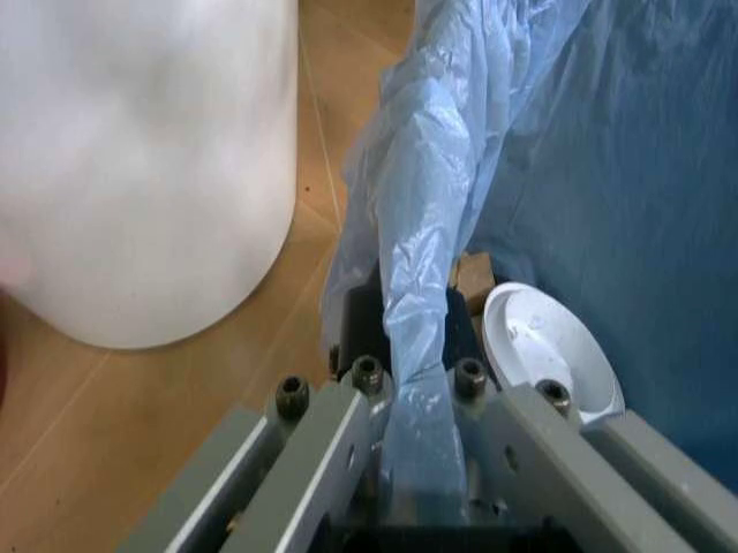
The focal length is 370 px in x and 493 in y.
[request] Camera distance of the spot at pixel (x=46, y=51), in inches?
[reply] 7.2
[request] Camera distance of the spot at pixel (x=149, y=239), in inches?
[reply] 11.7
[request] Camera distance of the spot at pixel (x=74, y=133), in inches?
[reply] 8.4
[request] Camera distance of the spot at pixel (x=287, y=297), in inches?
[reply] 18.5
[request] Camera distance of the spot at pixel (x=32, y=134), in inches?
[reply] 8.2
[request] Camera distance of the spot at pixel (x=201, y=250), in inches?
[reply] 13.5
